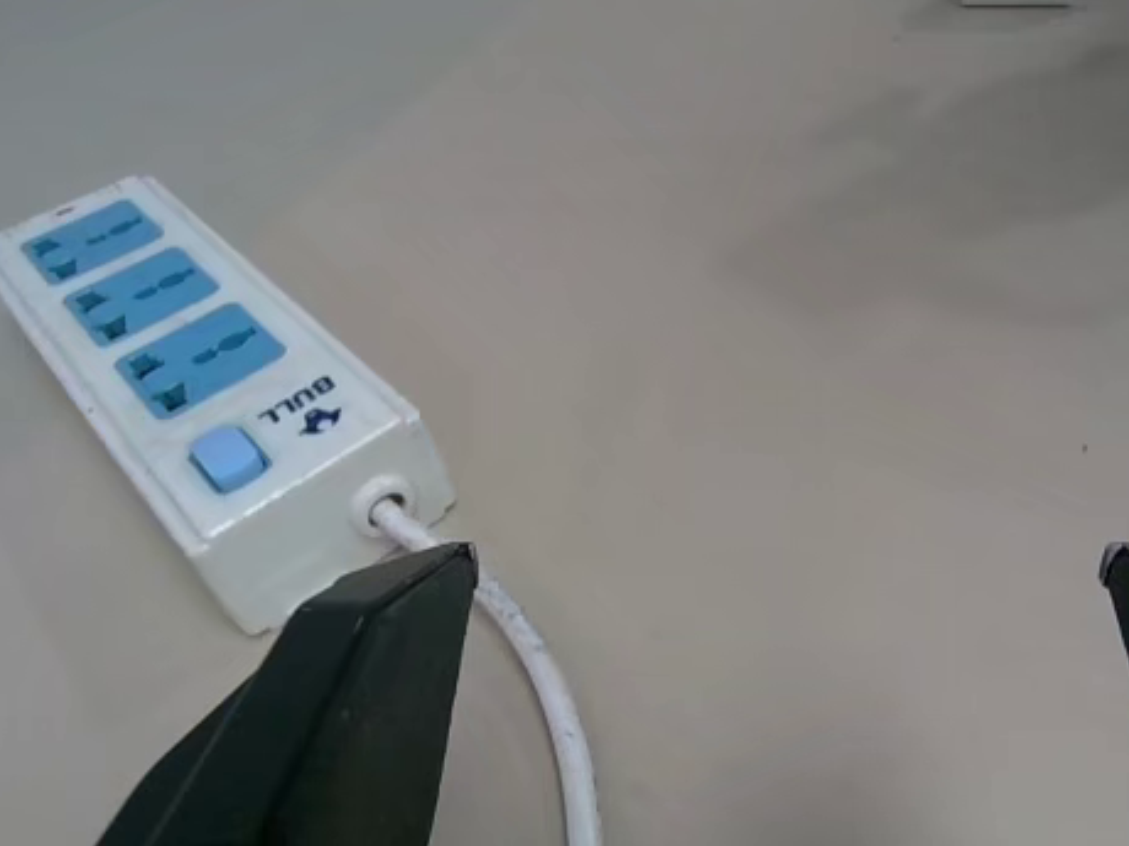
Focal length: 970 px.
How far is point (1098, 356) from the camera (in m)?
0.252
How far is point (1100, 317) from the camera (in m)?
0.263
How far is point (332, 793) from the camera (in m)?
0.066
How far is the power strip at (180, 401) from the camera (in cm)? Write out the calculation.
Actual size ≈ 5.5 cm
Edge pixels: (112, 451), (304, 311)
Apparent size = √((304 − 112)² + (451 − 311)²) = 238 px
Depth = focal length × actual size / apparent size = 970 × 5.5 / 238 = 22.4 cm
